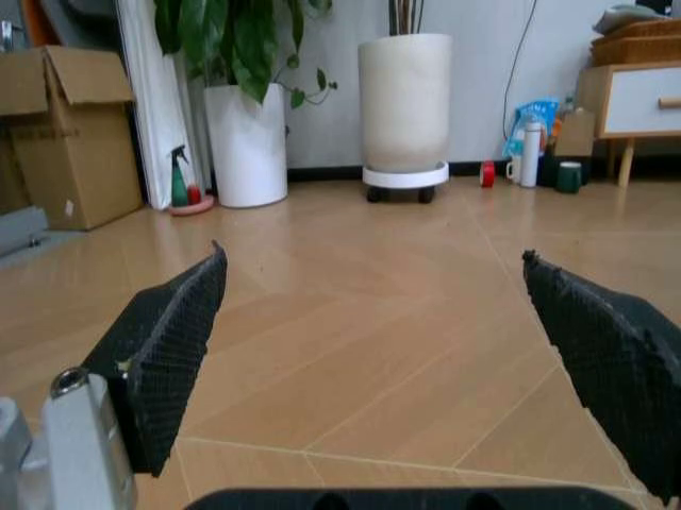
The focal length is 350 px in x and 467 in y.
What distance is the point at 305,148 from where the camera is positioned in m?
2.080

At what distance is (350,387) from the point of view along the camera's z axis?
598 mm

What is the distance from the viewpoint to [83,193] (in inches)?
57.62

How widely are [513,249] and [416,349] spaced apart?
1.813ft

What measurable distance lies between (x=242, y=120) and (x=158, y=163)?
47.3 cm

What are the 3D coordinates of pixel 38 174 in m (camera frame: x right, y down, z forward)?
(-1.265, -0.264, 1.450)

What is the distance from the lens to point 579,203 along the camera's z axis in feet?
4.523

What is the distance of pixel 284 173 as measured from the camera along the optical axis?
175.4 centimetres

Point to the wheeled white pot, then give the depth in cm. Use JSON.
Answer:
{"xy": [404, 105], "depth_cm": 139.7}

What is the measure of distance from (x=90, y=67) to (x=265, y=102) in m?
0.736

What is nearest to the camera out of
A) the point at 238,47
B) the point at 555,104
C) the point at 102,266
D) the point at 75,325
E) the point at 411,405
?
the point at 411,405

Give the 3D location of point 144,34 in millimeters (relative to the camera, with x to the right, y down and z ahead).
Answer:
(-871, -756, 1546)

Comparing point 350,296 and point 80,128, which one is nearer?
point 350,296

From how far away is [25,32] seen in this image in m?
1.684

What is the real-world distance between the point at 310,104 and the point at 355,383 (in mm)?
1643

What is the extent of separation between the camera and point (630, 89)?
1414 millimetres

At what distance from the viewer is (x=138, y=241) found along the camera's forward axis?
1.328 metres

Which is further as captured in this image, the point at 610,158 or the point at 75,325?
the point at 610,158
